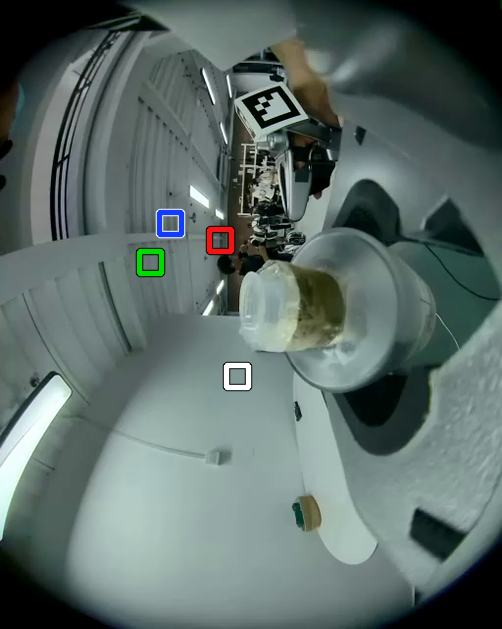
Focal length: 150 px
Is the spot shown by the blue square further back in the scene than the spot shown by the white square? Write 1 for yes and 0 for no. 1
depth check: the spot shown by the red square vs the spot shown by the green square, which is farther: The spot shown by the red square.
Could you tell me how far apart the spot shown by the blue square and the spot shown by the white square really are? 275 cm.
